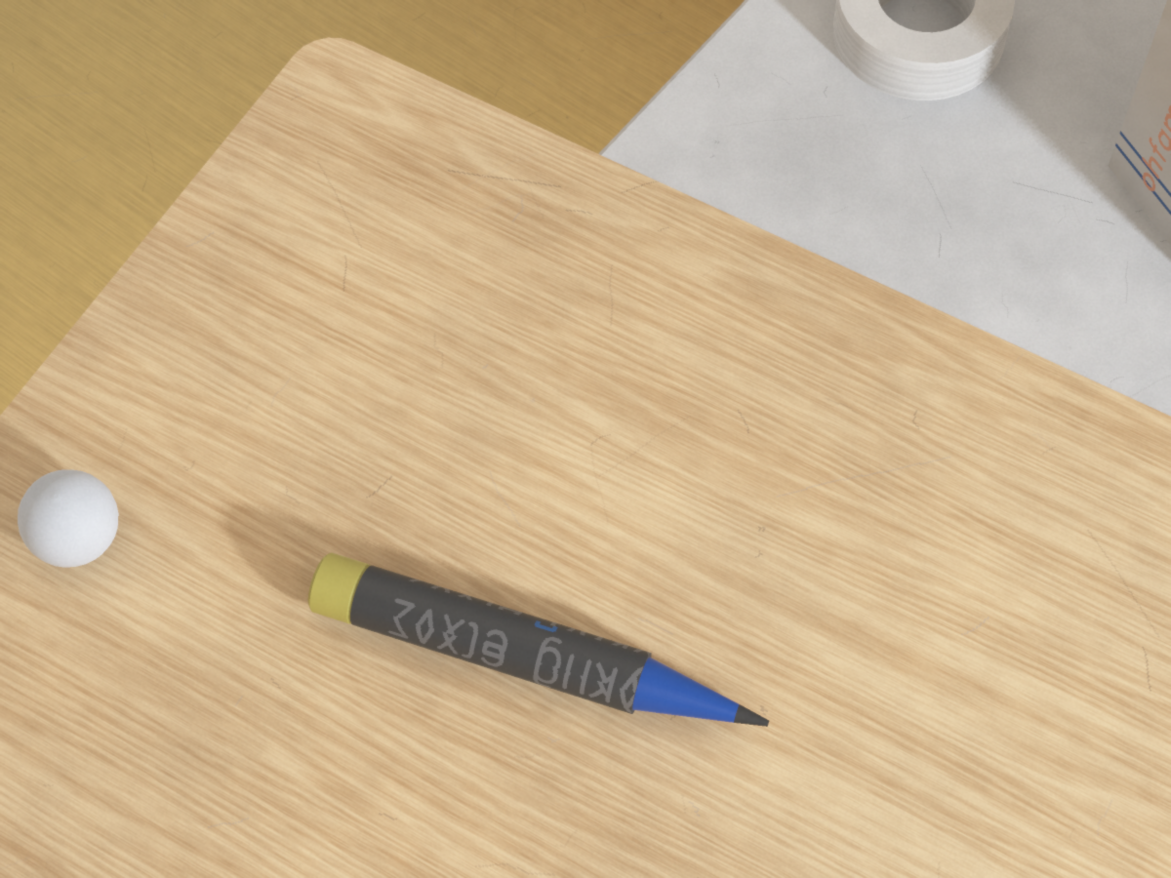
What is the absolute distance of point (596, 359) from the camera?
0.608 metres

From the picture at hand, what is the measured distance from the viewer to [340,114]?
654mm

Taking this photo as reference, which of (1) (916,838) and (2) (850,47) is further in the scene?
(2) (850,47)

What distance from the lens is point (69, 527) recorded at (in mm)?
557

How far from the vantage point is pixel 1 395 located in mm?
1623

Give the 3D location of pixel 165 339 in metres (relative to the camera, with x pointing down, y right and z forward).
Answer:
(-0.031, -0.129, 0.614)

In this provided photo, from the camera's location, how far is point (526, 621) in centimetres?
55.0

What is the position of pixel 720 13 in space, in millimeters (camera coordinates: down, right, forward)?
(-383, 121, 1802)

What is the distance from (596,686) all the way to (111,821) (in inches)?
5.36

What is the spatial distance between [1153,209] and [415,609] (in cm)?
26.4

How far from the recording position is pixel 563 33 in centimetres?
179.3

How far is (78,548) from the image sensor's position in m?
0.560

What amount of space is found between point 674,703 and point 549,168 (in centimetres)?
19.1

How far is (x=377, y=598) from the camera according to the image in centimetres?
55.3

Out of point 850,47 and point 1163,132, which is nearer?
point 1163,132

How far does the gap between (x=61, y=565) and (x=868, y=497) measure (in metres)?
0.232

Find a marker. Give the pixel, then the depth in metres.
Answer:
[512, 642], 0.546 metres

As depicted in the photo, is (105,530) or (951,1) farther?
(951,1)
